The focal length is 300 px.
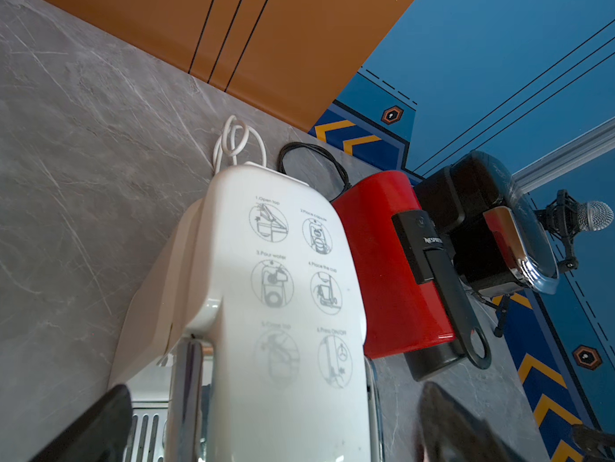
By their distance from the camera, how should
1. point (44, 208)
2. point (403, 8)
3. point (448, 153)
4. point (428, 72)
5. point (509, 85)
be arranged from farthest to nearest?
point (448, 153) > point (509, 85) > point (428, 72) > point (403, 8) > point (44, 208)

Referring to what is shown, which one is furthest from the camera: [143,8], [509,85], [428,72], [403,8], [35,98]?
[509,85]

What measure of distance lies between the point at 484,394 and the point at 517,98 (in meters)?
0.562

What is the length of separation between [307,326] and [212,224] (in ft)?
0.213

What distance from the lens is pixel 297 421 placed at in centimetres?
11.6

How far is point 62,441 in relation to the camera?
6.3 centimetres

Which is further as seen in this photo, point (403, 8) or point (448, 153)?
point (448, 153)

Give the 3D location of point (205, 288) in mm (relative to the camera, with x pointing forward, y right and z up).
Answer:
(124, -44, -23)

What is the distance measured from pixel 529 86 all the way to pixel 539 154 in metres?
0.239

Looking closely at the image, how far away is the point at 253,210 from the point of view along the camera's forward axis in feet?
0.515

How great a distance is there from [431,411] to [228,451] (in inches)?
2.67

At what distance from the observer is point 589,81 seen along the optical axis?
0.652 m

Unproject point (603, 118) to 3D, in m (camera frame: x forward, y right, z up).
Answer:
(0.734, 0.650, 0.235)

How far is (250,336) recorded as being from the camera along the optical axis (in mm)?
121

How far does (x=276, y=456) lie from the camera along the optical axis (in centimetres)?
10.7

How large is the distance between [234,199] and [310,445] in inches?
4.26

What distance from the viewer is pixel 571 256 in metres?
0.606

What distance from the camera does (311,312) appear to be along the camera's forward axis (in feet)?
0.466

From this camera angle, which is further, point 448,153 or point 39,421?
point 448,153

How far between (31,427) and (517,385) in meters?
0.840

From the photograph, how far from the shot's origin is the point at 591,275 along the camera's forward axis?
734 mm

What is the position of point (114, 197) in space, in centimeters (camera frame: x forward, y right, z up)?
(34.4, -23.8, 3.9)

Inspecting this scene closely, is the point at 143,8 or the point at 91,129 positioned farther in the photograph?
the point at 143,8
